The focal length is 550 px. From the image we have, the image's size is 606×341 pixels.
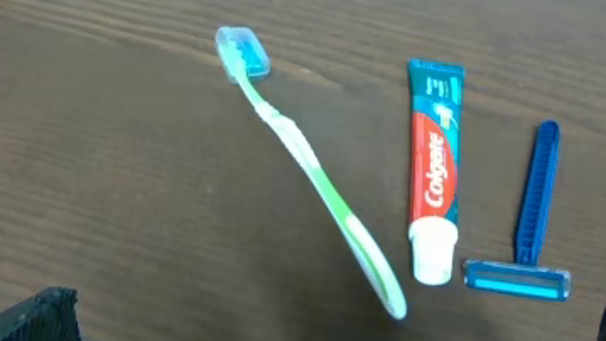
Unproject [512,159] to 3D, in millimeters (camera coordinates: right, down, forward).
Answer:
(114, -6, 294)

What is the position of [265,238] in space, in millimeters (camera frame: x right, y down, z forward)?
(-17, 31, 255)

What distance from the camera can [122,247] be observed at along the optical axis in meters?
0.25

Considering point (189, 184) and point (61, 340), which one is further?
point (189, 184)

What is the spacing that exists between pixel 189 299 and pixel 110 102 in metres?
0.12

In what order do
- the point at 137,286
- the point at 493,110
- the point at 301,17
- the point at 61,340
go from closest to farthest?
the point at 61,340 → the point at 137,286 → the point at 493,110 → the point at 301,17

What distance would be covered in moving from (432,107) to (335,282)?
11.0cm

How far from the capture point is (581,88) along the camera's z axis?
13.08 inches

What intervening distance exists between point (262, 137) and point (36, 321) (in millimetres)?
209

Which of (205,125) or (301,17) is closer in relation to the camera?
(205,125)

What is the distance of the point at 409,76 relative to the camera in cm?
31.9

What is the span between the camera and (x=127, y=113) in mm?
296

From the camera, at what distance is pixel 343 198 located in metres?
0.27

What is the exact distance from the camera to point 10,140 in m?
0.28

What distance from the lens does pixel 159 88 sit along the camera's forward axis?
0.31 metres

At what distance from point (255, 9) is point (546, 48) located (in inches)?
7.74

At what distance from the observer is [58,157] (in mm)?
276
